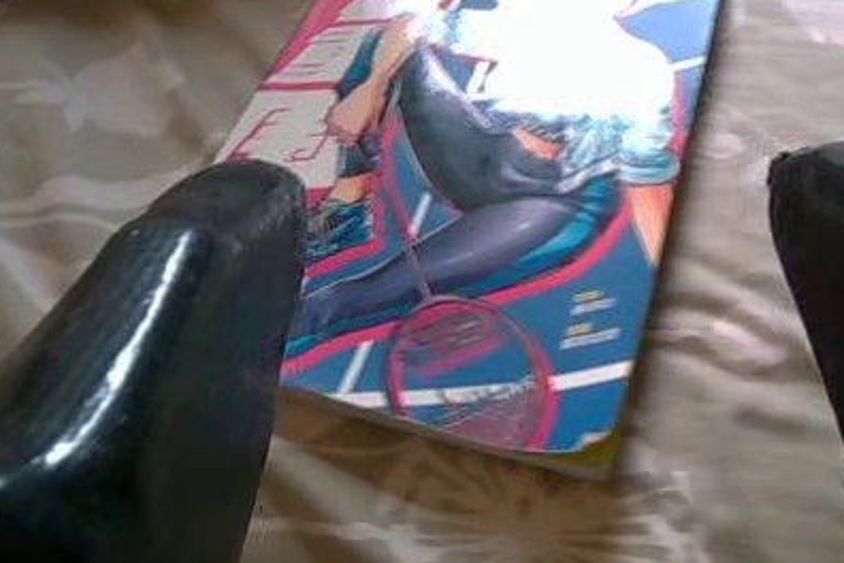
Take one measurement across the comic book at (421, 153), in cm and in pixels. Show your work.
True span ≈ 14.7 cm
Edge pixels: (245, 112), (669, 211)
Span in the image = √((669 - 245)² + (211 - 112)²) = 435 px
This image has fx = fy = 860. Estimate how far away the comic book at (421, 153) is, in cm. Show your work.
Distance from the camera = focal length · true span / span in the image = 860 · 14.7 / 435 = 29.1 cm
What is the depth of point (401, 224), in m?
0.263
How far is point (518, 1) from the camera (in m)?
0.323
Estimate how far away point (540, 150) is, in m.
0.278
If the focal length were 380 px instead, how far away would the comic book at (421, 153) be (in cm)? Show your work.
Distance from the camera = focal length · true span / span in the image = 380 · 14.7 / 435 = 12.8 cm
